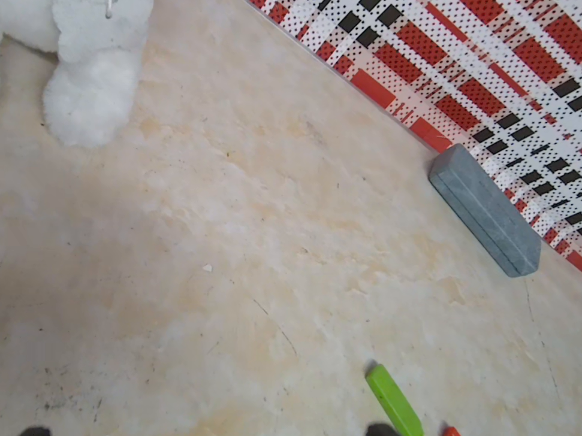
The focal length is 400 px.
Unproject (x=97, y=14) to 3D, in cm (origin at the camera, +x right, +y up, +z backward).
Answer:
(-9.6, 9.5, -18.6)

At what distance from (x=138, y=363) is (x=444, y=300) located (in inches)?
13.19

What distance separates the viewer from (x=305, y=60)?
19.26 inches

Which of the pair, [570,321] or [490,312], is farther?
[570,321]

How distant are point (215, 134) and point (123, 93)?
10.7 cm

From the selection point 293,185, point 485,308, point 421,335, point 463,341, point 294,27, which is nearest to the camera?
point 293,185

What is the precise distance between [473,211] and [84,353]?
0.473 metres

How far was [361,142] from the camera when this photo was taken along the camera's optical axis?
48.9 cm

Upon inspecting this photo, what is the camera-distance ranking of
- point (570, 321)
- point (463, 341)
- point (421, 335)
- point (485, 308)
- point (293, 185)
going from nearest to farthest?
point (293, 185), point (421, 335), point (463, 341), point (485, 308), point (570, 321)

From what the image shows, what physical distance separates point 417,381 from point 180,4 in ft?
1.278

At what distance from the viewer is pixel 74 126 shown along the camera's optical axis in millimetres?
230

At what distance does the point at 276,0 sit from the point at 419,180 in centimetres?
27.3

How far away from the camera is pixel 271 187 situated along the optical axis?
35.8 cm

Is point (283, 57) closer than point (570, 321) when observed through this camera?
Yes

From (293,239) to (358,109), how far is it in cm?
23.3

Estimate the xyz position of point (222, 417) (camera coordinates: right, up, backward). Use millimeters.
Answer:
(-43, -114, -242)

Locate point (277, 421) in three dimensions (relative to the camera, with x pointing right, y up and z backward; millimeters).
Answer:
(-11, -124, -267)

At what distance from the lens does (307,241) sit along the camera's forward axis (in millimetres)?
360

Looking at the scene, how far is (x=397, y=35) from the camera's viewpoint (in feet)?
1.772

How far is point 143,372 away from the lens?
0.721ft

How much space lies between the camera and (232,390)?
254mm

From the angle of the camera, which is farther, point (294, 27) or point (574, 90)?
point (574, 90)

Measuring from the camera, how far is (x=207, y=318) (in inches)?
10.33
